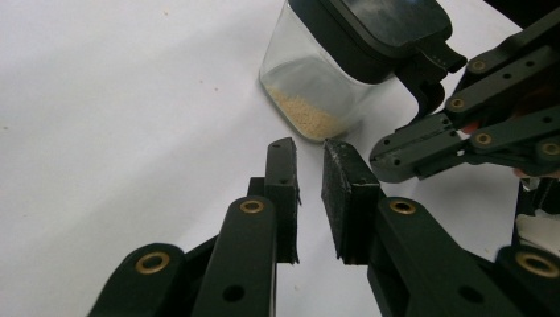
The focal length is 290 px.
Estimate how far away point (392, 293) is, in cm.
6.6
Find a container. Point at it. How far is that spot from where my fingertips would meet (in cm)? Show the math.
Where the fingertips would meet: pixel (305, 163), depth ≈ 11.2 cm
Container: pixel (346, 42), depth ≈ 13.3 cm
Ahead = object depth − fingertip depth = 13.3 − 11.2 = 2.1 cm
Right of the fingertips ≈ 2.1 cm
Down from the fingertips ≈ -5.6 cm
Distance = √(ahead² + right² + down²) = √(2.1² + 2.1² + (-5.6)²) = 6.3 cm
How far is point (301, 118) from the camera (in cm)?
18.7
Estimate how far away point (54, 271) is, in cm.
12.6
